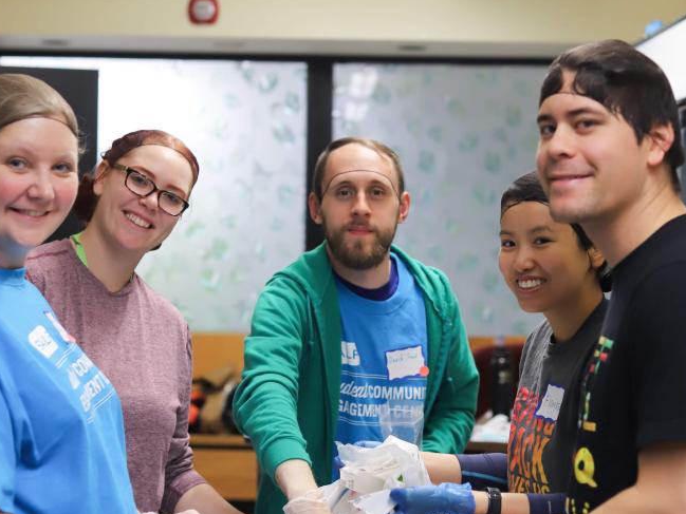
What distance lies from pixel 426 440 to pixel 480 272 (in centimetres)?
331

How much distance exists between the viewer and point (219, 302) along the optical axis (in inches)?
213

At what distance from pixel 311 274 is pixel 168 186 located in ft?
1.26

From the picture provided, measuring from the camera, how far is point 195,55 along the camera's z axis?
5416 millimetres

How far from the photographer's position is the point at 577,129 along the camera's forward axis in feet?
4.47

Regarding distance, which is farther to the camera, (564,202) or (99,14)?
(99,14)

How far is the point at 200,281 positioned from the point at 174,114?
0.97 meters

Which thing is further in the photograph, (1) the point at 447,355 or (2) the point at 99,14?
(2) the point at 99,14

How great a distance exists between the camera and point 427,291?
2260 millimetres

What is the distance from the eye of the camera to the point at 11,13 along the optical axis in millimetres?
5014

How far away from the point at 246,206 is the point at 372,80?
1028mm

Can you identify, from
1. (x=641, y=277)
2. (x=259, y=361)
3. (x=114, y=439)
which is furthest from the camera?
(x=259, y=361)

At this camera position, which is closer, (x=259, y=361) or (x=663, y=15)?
(x=259, y=361)

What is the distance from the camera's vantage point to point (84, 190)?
217cm

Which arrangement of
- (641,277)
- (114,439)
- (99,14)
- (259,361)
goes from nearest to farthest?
(641,277)
(114,439)
(259,361)
(99,14)

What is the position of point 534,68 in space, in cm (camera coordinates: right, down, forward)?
(110, -109, 546)

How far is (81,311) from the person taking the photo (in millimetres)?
1999

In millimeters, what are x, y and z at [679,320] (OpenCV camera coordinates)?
(419, 79, 1183)

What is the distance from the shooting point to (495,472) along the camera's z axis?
2044mm

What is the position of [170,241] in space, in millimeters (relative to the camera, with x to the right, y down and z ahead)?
(-981, -90, 5372)

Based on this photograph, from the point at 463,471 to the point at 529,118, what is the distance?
3.76 metres

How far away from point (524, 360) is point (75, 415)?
41.0 inches

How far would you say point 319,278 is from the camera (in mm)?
2195
